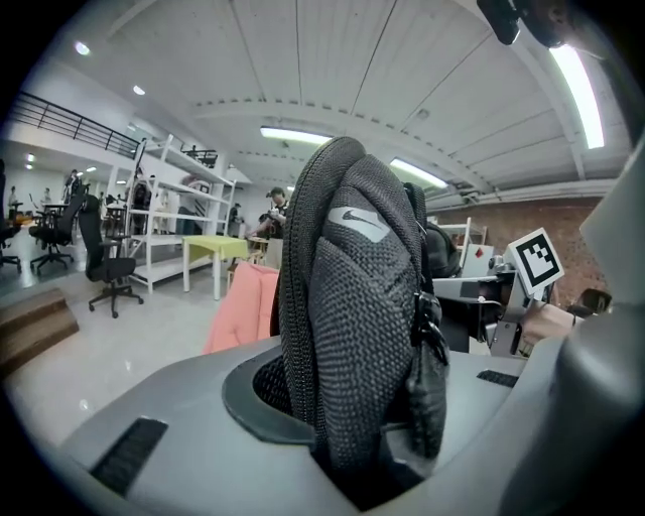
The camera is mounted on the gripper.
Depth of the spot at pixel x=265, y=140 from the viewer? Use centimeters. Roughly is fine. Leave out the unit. 272
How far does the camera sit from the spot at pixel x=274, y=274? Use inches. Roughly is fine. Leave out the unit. 29
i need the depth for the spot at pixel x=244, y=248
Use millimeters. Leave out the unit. 2258
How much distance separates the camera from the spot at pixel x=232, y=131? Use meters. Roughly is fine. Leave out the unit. 2.33
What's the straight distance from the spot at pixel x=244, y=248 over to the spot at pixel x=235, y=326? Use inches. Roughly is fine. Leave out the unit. 80
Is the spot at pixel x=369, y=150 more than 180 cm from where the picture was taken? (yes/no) Yes
